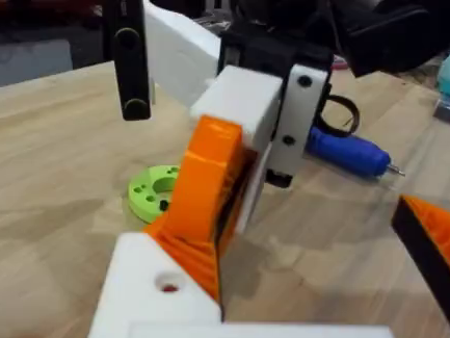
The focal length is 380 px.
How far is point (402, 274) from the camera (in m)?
0.40
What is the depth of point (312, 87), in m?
0.20
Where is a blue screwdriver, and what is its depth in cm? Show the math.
Position in the image: (350, 152)
Edge pixels: (349, 171), (363, 140)
Size in the image = √((363 - 349)² + (171 - 140)²) = 34 px
Physical size ≈ 4.6 cm
Depth = focal length × physical size / size in the image = 380 × 4.6 / 34 = 51.4 cm
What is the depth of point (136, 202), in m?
0.39
